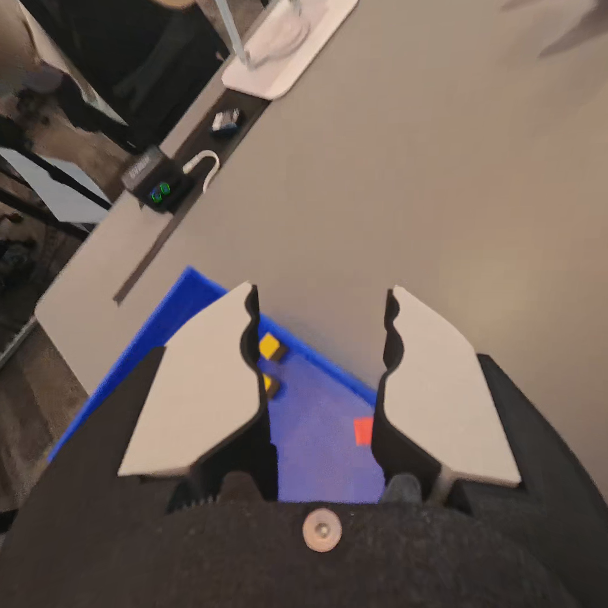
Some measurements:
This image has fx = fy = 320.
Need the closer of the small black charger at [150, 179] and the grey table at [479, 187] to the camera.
grey table
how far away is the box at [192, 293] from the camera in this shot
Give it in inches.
12.4
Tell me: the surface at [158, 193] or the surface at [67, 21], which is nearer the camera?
surface at [158, 193]
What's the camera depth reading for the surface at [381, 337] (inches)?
12.2
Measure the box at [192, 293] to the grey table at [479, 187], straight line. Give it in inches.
12.2
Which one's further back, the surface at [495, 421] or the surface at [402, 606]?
surface at [495, 421]
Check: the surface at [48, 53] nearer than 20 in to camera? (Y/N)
N
